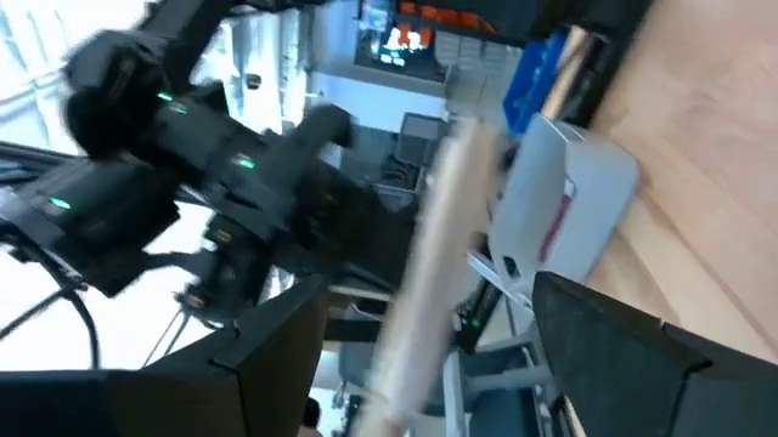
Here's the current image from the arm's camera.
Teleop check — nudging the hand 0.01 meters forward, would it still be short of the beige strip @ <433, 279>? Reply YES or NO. YES
